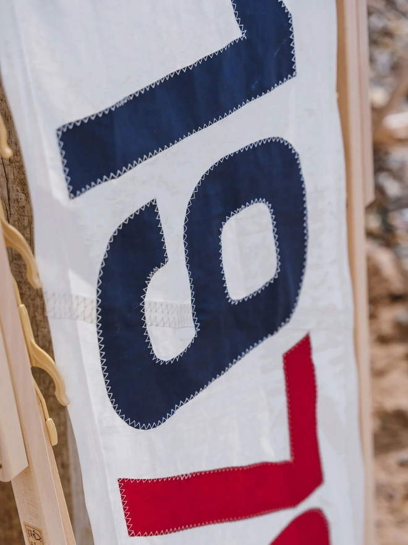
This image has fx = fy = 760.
Now find how far the red appliqué fabric at x=243, y=479 is from the curved navy shape at x=212, y=305. Measure in cm. Just the number.
=> 24.3
Please tell me how long the curved navy shape at x=212, y=305 is. Measure in cm. Just the number.
=> 38.9
I'm about to grab the curved navy shape at x=212, y=305. How wide is it, in cm? Just the number.
=> 23.3
How much does the red appliqué fabric at x=243, y=479 measure along its longest side, in cm? Just the number.
=> 28.8
